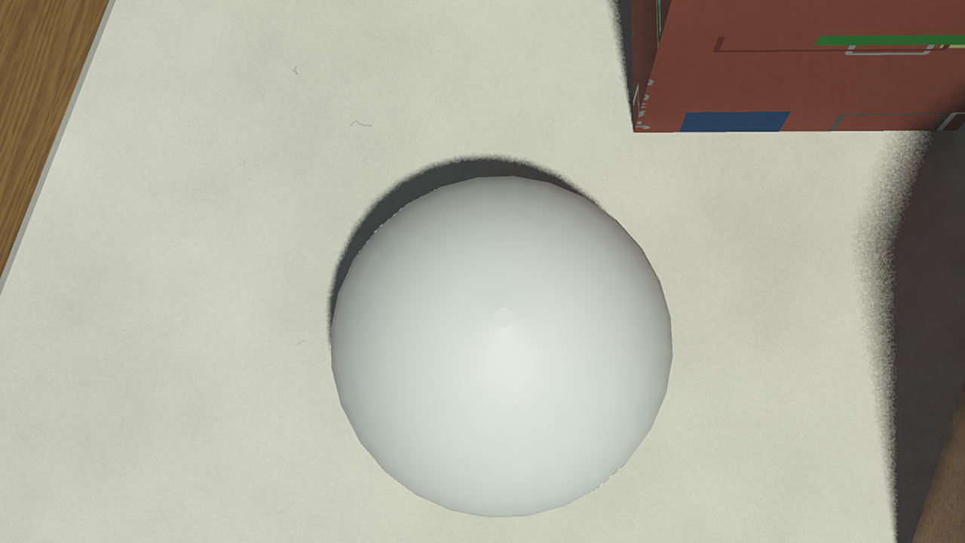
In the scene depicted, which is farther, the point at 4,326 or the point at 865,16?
the point at 4,326

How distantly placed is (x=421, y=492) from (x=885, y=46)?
0.398 feet

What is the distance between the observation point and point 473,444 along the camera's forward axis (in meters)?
0.348

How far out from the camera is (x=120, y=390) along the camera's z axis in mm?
409

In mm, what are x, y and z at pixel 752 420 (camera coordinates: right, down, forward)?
(57, 32, 408)

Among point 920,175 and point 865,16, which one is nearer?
point 865,16

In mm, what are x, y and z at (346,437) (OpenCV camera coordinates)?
(-29, 35, 407)

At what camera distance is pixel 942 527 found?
0.379 meters

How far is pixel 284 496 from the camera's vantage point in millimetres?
405

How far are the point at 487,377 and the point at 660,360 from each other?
0.038 m

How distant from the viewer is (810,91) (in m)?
0.388

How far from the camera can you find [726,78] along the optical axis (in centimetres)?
37.9

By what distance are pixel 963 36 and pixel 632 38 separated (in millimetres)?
87

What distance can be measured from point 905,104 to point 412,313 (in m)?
0.119

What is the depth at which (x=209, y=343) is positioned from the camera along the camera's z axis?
41.1 centimetres

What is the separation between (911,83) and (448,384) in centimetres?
11.4

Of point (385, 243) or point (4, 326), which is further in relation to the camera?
point (4, 326)

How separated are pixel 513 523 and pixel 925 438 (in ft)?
0.292

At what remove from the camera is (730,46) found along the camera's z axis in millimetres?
358

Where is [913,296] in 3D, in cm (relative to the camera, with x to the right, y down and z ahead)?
(9.2, 0.5, 41.2)

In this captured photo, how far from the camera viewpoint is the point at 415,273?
1.152 feet
